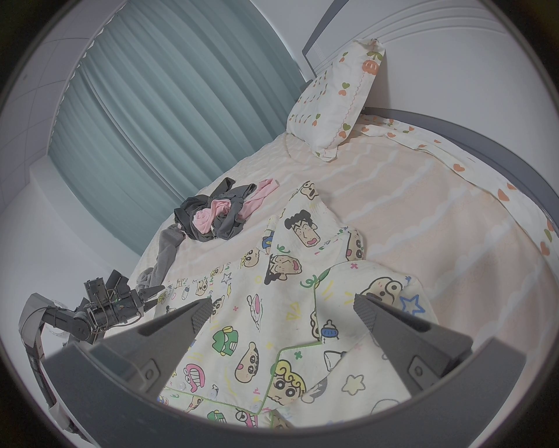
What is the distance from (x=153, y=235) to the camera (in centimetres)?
177.6

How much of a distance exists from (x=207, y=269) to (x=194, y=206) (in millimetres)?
281

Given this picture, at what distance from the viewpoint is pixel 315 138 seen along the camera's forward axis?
420mm

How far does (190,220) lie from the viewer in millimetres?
455

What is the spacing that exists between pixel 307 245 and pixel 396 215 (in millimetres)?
135

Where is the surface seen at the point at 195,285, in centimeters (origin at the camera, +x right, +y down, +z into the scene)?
(-19.5, 14.1, 30.9)

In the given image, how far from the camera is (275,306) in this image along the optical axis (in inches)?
6.55

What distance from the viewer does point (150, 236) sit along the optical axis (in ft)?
5.822

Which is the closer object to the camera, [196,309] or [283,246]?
[196,309]

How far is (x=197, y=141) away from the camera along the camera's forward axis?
1.179 meters

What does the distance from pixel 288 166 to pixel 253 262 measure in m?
0.344

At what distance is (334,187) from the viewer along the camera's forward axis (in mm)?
300

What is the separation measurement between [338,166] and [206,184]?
4.776ft

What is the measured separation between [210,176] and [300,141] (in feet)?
3.726

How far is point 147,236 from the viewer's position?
177.6cm

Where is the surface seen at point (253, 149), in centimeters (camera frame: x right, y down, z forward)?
(-23.9, -70.0, 131.0)

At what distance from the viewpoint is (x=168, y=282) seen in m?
0.406

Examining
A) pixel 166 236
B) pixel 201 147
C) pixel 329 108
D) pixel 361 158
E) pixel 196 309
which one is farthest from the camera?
pixel 201 147

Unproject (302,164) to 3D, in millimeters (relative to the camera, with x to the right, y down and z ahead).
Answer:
(72, -181, 434)

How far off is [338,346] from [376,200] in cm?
21.3

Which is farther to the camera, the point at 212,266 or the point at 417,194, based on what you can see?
the point at 212,266

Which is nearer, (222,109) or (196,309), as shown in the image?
(196,309)

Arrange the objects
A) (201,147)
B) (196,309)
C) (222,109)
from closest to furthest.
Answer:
(196,309), (222,109), (201,147)
